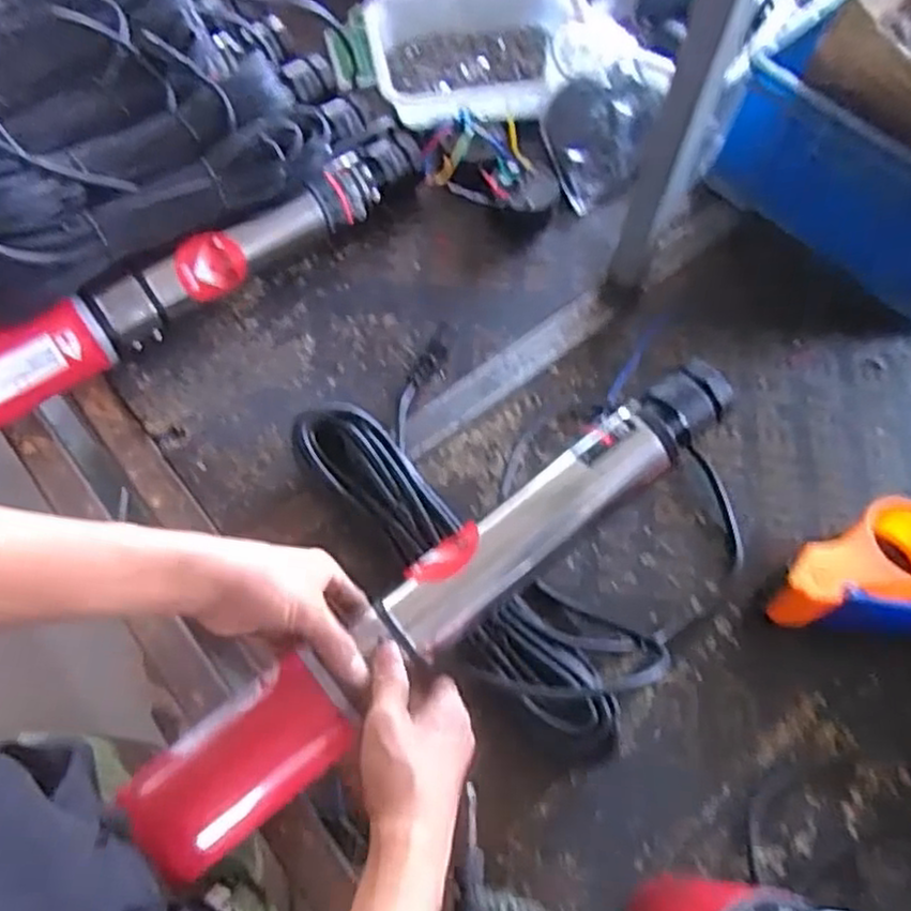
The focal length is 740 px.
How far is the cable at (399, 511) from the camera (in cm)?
61.5
